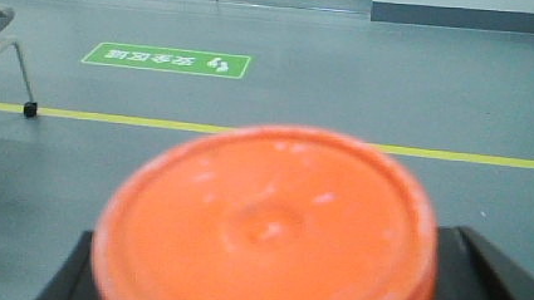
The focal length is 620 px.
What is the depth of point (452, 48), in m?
3.131
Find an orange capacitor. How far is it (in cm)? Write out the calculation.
Pixel: (267, 273)
Opposite edges: (93, 274), (435, 274)
Size in the image = 435 - 93 = 342 px
Real size ≈ 4.3 cm
Distance = focal length * real size / size in the image = 620 * 4.3 / 342 = 7.8 cm
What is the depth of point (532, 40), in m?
3.256
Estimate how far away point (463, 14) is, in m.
3.354
